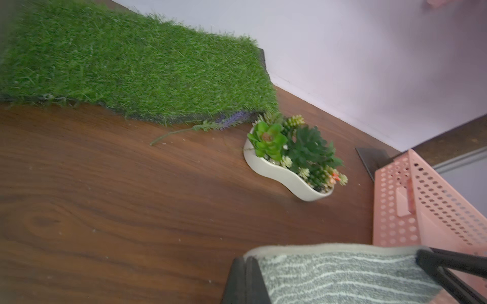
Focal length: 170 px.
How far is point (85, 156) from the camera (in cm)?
20.4
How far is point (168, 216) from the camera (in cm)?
21.1
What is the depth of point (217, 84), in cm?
29.3
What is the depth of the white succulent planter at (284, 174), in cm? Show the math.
Actual size ≈ 14.2 cm
Endpoints: (243, 151), (324, 197)
Size in the image = sqrt((324 - 243)^2 + (197 - 151)^2) = 93 px
Distance from the camera = focal length * actual size / size in the image = 170 * 14.2 / 93 = 26.0 cm
